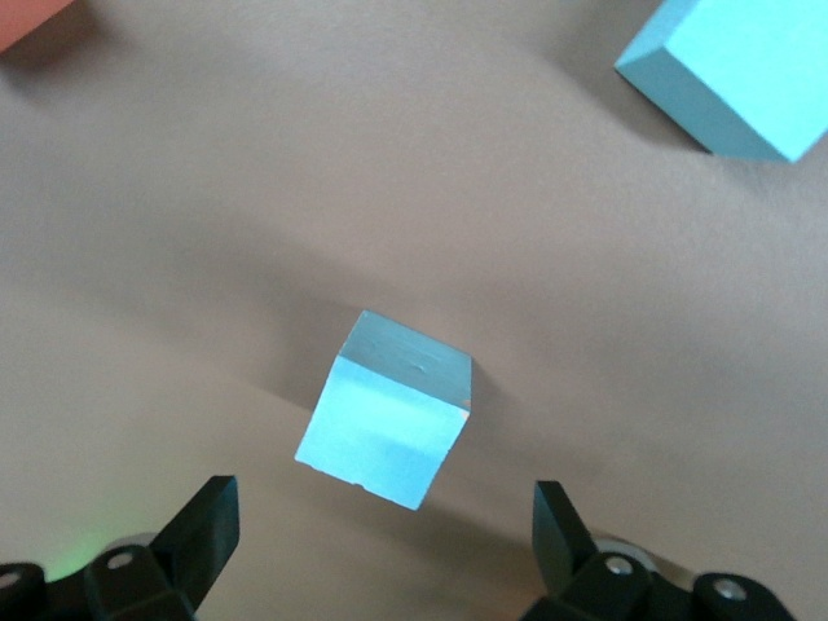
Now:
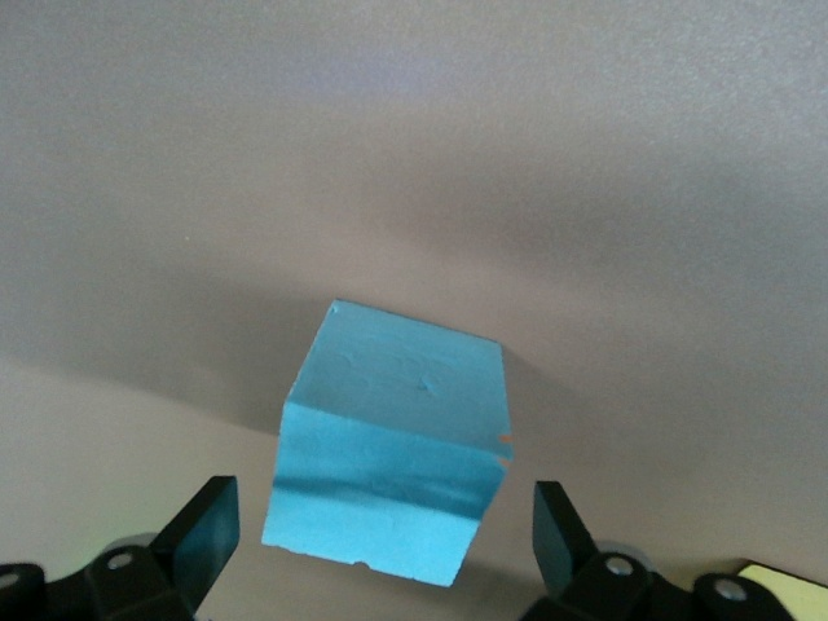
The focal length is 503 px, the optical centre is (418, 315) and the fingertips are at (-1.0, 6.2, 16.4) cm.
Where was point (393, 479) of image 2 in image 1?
[391, 420]
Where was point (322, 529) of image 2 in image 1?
[339, 453]
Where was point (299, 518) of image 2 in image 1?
[325, 442]
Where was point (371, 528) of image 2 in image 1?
[371, 456]
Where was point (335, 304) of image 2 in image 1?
[365, 312]
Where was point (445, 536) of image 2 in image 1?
[419, 467]
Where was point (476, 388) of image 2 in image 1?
[452, 375]
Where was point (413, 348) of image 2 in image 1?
[414, 346]
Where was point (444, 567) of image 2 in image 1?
[415, 493]
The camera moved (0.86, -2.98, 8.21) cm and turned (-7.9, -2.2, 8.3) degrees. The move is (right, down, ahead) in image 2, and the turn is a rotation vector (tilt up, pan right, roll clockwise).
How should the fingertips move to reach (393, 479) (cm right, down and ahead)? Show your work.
Same point in image 1: (391, 420)
Lens distortion: small
Without the rotation = (391, 420) rotated by (7.9, 2.2, -8.3) degrees = (421, 351)
Parallax in y = 351 − 479 = -128 px
Pixels from centre = 351 − 315 = 36 px
Depth = (focal length × move down − pixels from centre × move ahead) ÷ parallax = (503 × (-2.98) − 36 × 8.21) ÷ (-128) = (-1498.94 − 295.56) ÷ (-128) = -1794.5 ÷ (-128) = 14.0 cm
Right of the camera = (x − centre x) × depth ÷ focal length = (393 − 418) × 14.0 ÷ 503 = -0.7 cm
Down from the camera = (y − centre y) × depth ÷ focal length = (479 − 315) × 14.0 ÷ 503 = 4.6 cm
Offset = (right, down, depth) − fingertips = (-0.7, 4.6, 14.0) − (-1.0, 6.2, 16.4) = (0.3, -1.6, -2.4) cm
Is that point where the fingertips would close? no
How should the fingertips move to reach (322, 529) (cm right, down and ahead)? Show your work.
Same point in image 1: (339, 453)
Lens distortion: small
Without the rotation = (339, 453) rotated by (7.9, 2.2, -8.3) degrees = (376, 389)
Parallax in y = 389 − 529 = -140 px
Pixels from centre = 389 − 315 = 74 px
Depth = (focal length × move down − pixels from centre × move ahead) ÷ parallax = (503 × (-2.98) − 74 × 8.21) ÷ (-140) = (-1498.94 − 607.54) ÷ (-140) = -2106.48 ÷ (-140) = 15.0 cm
Right of the camera = (x − centre x) × depth ÷ focal length = (322 − 418) × 15.0 ÷ 503 = -2.9 cm
Down from the camera = (y − centre y) × depth ÷ focal length = (529 − 315) × 15.0 ÷ 503 = 6.4 cm
Offset = (right, down, depth) − fingertips = (-2.9, 6.4, 15.0) − (-1.0, 6.2, 16.4) = (-1.9, 0.2, -1.4) cm
Is that point where the fingertips would close? yes
